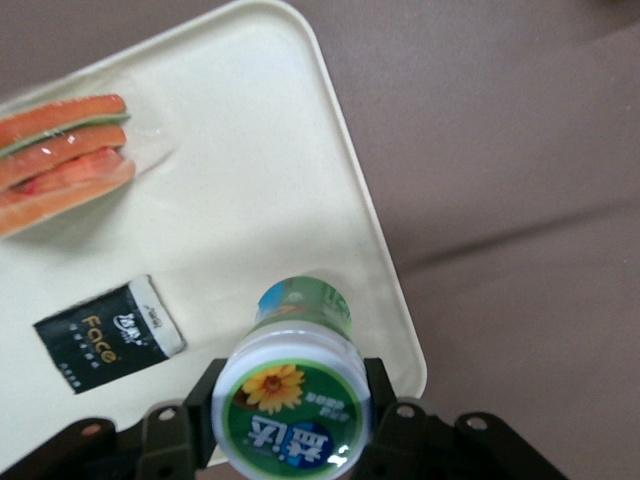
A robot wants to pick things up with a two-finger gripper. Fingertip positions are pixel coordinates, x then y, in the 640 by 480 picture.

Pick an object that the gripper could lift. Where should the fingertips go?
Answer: [[90, 277], [145, 377]]

